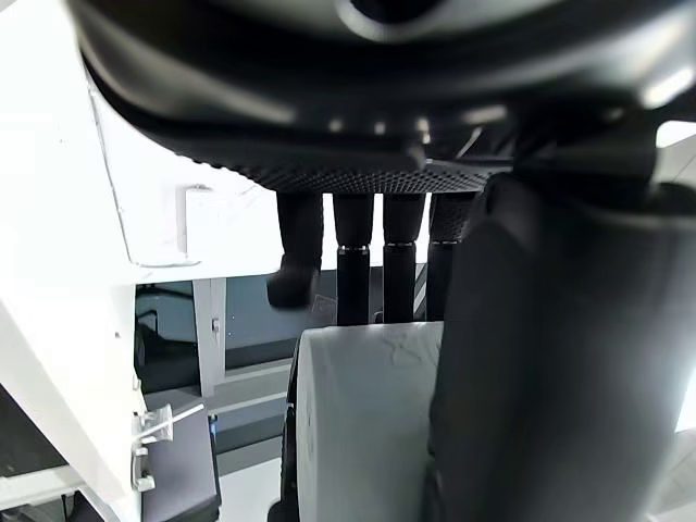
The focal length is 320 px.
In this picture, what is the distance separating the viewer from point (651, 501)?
0.05 metres

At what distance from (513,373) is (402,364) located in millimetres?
34

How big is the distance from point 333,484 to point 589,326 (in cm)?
5.6

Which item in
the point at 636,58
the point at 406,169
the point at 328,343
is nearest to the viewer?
the point at 636,58

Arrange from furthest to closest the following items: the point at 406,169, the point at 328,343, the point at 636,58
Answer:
the point at 328,343 → the point at 406,169 → the point at 636,58

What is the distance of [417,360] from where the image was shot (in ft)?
0.26

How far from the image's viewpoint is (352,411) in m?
0.07

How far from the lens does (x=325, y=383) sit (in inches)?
3.06

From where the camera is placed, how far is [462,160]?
56 mm

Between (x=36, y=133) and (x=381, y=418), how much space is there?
57.6 centimetres

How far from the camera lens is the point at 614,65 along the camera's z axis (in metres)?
0.04

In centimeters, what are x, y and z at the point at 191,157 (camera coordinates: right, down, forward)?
(-3.2, -2.2, 6.0)

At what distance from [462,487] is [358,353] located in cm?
3.7

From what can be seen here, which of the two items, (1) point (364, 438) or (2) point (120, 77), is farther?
(1) point (364, 438)

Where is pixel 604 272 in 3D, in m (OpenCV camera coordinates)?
(0.031, -0.001, 0.042)

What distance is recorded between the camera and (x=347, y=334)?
0.09 m

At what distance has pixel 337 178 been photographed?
0.07 m

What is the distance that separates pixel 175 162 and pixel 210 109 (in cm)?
76.8

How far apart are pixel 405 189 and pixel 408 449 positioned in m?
0.06

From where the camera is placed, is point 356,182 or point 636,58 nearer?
point 636,58

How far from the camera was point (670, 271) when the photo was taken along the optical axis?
0.04 metres

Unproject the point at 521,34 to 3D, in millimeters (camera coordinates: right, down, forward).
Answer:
(19, -29, 39)

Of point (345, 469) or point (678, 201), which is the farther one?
point (345, 469)
